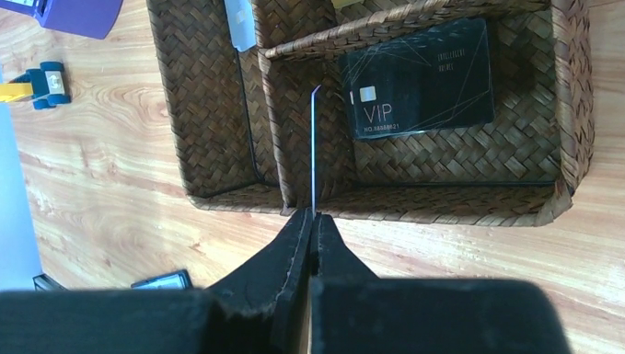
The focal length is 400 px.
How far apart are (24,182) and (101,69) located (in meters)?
0.471

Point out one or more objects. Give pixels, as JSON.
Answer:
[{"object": "thin credit card", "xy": [314, 138]}, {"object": "brown woven basket", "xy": [578, 92]}]

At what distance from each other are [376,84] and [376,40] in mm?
25

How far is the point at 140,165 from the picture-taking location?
1.662ft

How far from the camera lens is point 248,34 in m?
0.322

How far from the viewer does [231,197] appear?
1.035ft

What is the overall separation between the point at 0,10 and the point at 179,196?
0.571 meters

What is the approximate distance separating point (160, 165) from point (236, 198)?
210 mm

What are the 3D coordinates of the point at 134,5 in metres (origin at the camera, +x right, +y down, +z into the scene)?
(-0.198, -0.192, 0.444)

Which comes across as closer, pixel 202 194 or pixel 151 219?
pixel 202 194

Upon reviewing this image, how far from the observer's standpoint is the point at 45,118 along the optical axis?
684 millimetres

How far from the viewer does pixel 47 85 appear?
1.887 ft

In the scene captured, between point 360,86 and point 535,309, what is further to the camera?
point 360,86

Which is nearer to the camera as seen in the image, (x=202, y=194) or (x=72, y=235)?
(x=202, y=194)

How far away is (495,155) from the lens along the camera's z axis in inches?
9.02

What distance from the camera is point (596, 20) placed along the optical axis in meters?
0.187

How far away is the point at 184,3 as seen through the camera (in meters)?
0.311

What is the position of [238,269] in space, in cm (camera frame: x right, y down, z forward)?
(-1.7, 2.2, 9.5)
